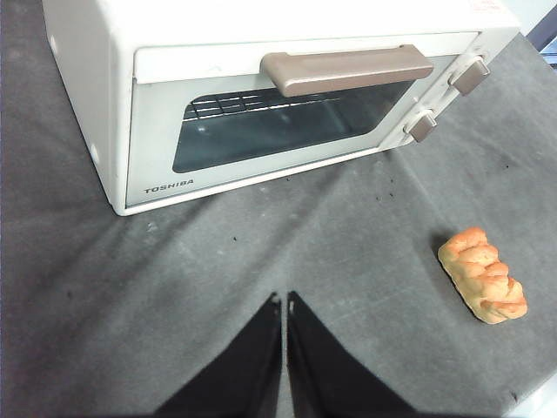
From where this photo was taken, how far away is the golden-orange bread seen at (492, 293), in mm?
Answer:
407 millimetres
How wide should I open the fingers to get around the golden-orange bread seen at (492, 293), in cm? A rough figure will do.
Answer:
5 centimetres
